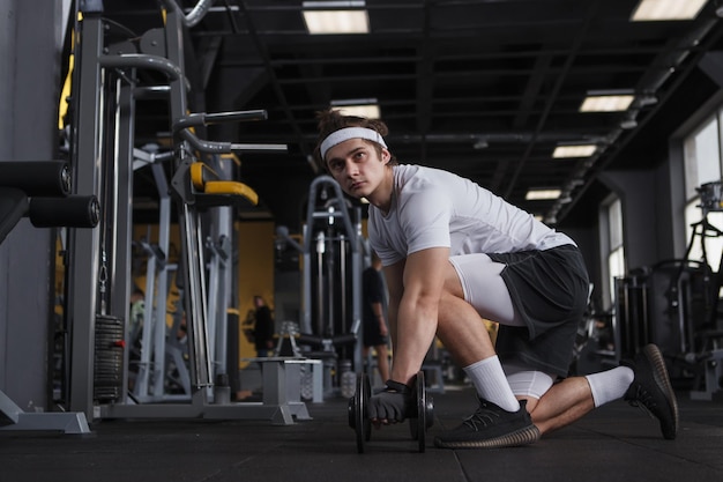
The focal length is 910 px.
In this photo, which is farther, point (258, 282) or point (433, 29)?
point (258, 282)

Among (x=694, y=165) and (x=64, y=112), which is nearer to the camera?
(x=64, y=112)

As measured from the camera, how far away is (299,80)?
967 cm

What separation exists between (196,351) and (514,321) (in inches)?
61.9

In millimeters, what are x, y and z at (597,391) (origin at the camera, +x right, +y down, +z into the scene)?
(641, 407, 2465)

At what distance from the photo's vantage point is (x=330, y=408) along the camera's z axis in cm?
554

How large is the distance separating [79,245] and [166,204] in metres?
3.64

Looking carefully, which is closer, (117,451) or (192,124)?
(117,451)

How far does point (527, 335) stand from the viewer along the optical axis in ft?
8.17

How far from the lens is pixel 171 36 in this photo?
3.75m

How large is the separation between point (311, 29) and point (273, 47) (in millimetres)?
643

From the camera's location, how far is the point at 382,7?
775 cm

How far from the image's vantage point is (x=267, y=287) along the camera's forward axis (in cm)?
1698

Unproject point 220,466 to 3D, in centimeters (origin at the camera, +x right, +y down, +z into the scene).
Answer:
(-30, 48, 192)

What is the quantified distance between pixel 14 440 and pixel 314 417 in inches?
67.0

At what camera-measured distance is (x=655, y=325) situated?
347 inches

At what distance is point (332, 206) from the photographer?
9.05 metres

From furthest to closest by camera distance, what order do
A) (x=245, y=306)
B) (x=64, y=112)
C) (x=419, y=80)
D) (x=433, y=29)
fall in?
(x=245, y=306) > (x=419, y=80) > (x=433, y=29) > (x=64, y=112)

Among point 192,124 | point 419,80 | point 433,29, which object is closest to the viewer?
point 192,124

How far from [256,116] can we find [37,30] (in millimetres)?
1072

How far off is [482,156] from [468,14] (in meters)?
5.25

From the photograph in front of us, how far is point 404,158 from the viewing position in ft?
45.8

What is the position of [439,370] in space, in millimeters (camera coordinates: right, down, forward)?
(733, 1217, 8547)
